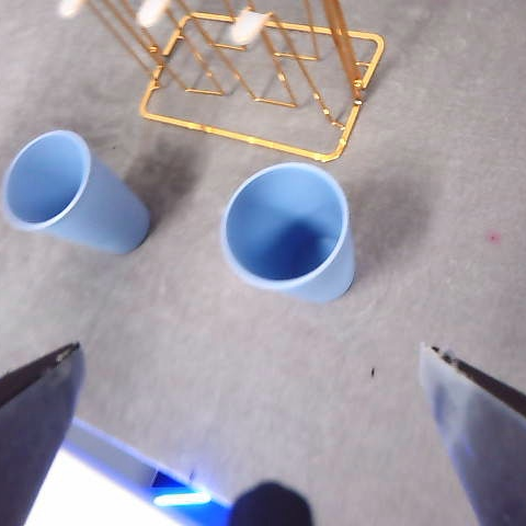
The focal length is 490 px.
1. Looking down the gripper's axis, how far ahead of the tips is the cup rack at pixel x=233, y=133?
14.5 in
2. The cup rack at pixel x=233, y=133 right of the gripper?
Nope
